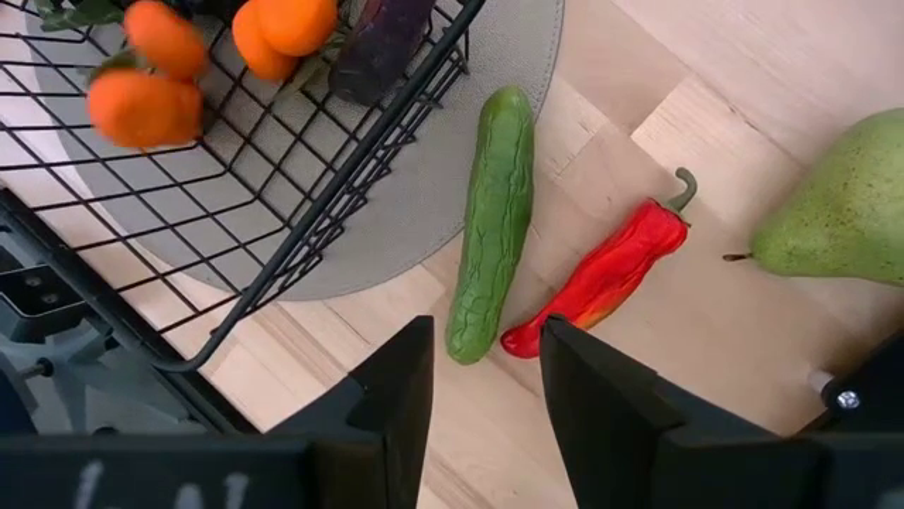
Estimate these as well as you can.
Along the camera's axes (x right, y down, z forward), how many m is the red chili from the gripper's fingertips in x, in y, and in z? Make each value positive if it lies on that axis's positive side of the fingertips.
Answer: (0.072, -0.005, 0.136)
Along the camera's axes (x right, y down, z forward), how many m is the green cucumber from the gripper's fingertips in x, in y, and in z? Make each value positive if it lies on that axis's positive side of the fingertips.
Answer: (0.009, -0.037, 0.142)
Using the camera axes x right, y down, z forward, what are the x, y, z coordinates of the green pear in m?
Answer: (0.170, -0.021, 0.202)
